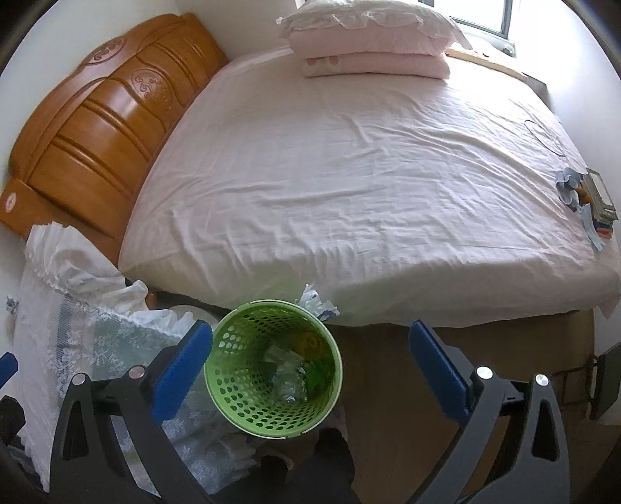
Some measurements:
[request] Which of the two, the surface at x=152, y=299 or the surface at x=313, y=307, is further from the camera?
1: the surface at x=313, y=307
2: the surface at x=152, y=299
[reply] 2
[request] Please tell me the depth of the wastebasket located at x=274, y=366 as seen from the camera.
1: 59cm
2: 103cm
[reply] 1
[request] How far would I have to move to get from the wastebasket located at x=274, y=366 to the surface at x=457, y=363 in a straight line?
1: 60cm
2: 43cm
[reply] 1
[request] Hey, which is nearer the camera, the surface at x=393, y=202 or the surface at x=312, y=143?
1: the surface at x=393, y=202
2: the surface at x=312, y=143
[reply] 1
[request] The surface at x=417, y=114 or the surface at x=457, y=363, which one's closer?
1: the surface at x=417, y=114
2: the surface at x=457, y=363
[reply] 2
